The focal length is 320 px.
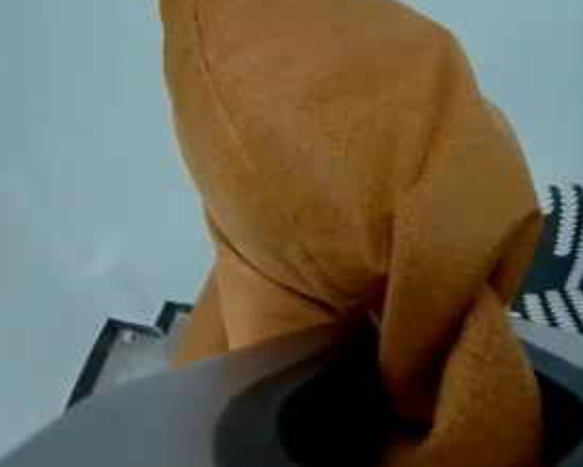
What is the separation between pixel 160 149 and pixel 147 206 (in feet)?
0.69

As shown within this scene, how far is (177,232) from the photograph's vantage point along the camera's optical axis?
980 mm

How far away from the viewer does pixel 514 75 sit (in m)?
0.44

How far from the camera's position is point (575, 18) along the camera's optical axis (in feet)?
1.04

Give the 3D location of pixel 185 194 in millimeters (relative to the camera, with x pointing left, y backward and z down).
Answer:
(271, -867, -92)

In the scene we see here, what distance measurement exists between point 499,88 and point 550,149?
21.3 centimetres

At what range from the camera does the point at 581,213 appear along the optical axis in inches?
21.50

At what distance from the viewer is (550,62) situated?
0.39 m

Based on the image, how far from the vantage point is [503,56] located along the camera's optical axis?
42.0 centimetres

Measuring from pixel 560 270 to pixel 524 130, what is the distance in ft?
1.36

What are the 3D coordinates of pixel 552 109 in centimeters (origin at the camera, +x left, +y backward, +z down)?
(-50.7, -45.7, -23.7)

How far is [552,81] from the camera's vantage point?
41.8 centimetres

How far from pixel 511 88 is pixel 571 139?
0.690 ft

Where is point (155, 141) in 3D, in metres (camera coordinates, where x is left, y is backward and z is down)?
(0.328, -0.776, -0.200)

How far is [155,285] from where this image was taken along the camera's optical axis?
1.20 meters

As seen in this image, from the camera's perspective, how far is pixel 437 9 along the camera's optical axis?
1.330ft
